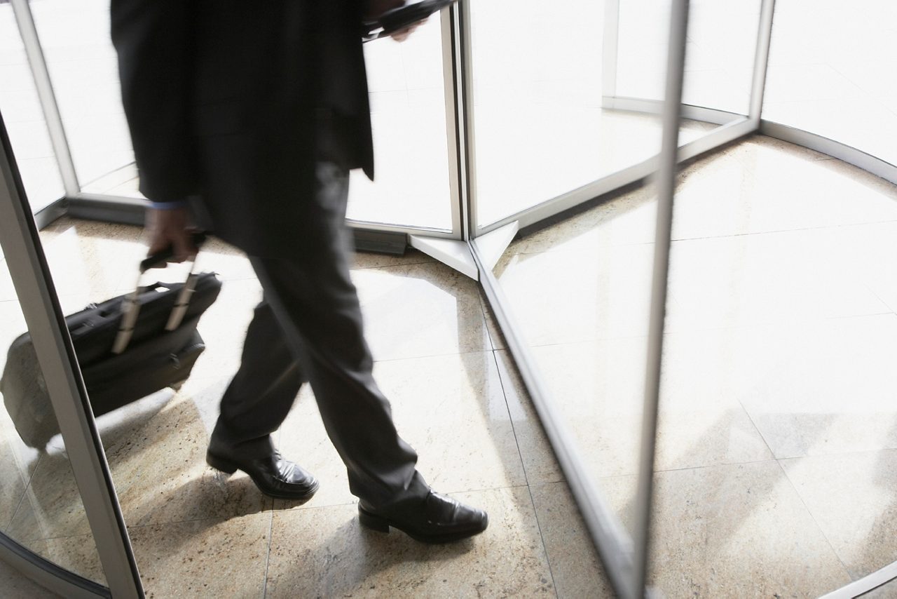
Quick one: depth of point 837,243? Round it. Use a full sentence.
The camera sees point 837,243 at a depth of 393cm.
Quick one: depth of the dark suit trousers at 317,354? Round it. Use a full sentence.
The camera sees the dark suit trousers at 317,354 at a depth of 269cm.
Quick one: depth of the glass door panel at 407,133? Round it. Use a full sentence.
The camera sees the glass door panel at 407,133 at a depth of 394cm.
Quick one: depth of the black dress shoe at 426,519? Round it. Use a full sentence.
The camera sees the black dress shoe at 426,519 at a depth of 288cm.
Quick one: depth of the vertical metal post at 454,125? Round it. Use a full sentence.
The camera sees the vertical metal post at 454,125 at a depth of 369cm.
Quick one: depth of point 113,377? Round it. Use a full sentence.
The camera sees point 113,377 at a depth of 315cm.
